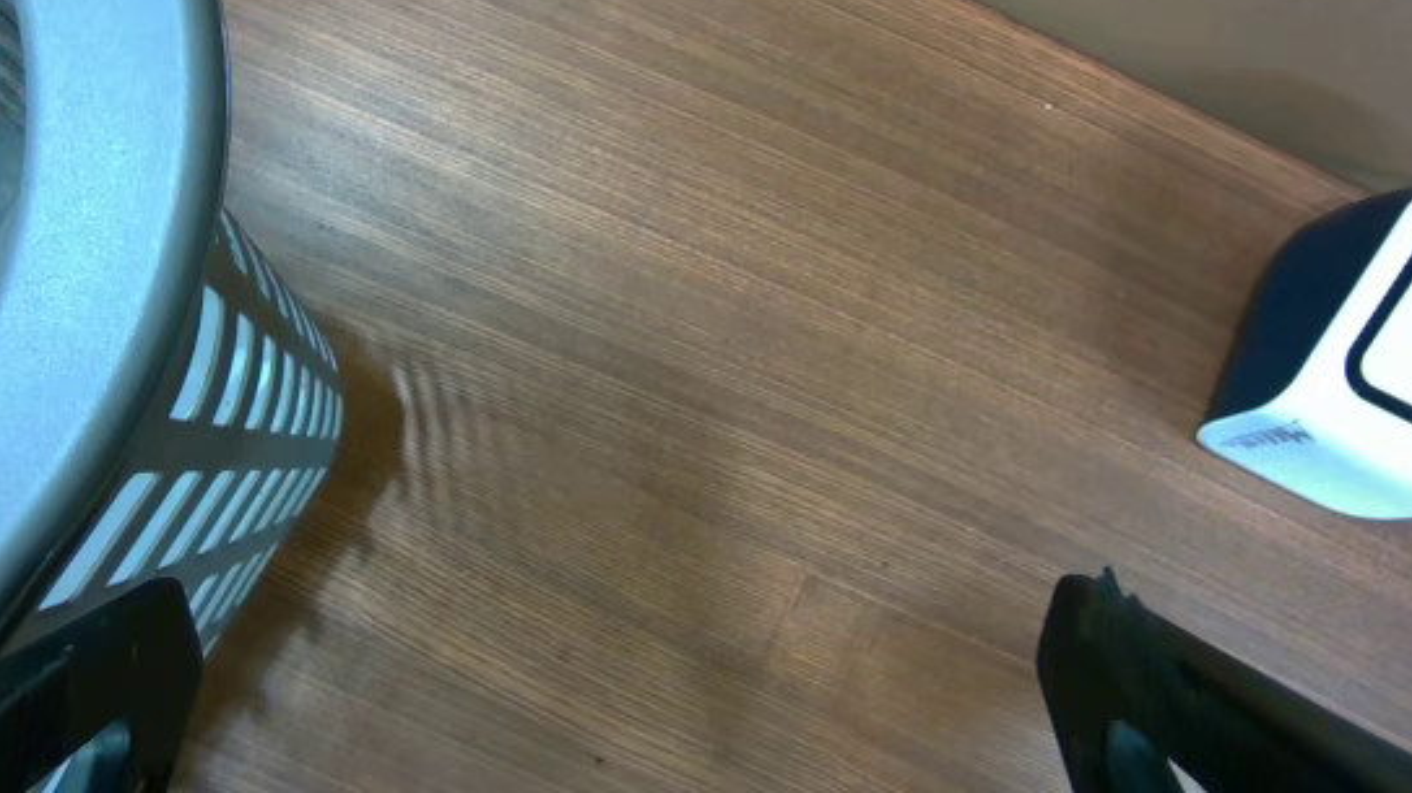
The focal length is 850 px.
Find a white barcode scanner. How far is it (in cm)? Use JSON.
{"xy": [1330, 417], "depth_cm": 32.1}
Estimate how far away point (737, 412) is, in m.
0.37
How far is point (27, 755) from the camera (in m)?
0.07
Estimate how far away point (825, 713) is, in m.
0.35
